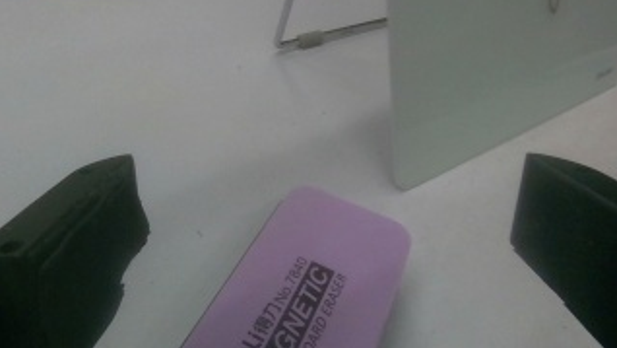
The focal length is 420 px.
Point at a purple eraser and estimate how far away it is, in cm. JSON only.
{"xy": [292, 323], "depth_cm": 12.6}
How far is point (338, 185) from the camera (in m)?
0.211
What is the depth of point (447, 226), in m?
0.196
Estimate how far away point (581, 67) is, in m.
0.264
